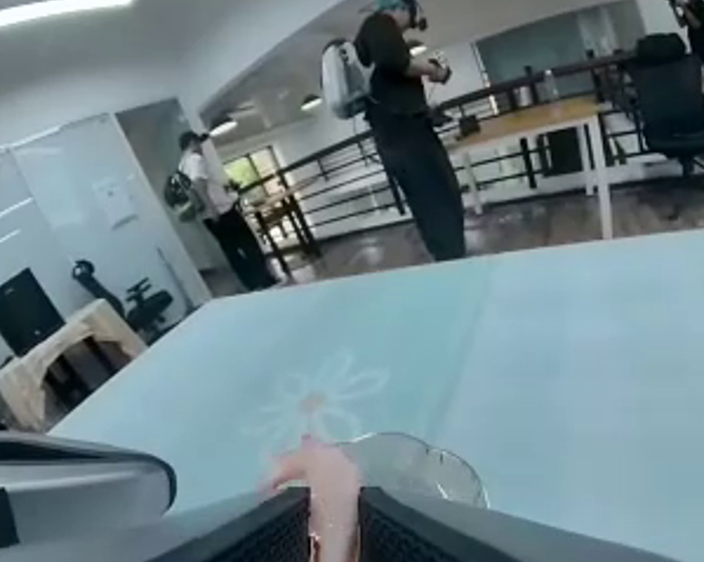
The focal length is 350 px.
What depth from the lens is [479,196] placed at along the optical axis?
2.85 m

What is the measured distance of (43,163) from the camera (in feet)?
8.12

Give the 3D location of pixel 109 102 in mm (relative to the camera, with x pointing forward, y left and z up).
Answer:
(2922, 2353, 1796)

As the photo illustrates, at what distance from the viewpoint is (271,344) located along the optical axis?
499 mm

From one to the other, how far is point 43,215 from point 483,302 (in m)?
3.53

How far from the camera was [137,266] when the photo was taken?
310.9 centimetres

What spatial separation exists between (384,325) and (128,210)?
3537mm

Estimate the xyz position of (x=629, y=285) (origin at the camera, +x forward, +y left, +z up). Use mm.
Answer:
(301, -273, -1)

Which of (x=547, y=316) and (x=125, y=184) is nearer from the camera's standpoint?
(x=547, y=316)

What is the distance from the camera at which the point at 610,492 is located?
15.8 centimetres

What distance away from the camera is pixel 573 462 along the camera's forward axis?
0.610 feet

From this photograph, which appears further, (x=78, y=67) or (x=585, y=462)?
(x=78, y=67)

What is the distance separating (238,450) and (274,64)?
13.342ft

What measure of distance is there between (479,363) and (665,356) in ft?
0.50

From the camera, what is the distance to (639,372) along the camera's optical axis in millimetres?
217

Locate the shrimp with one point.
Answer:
(326, 553)

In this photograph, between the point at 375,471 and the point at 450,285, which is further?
the point at 450,285

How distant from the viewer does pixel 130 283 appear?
3038mm
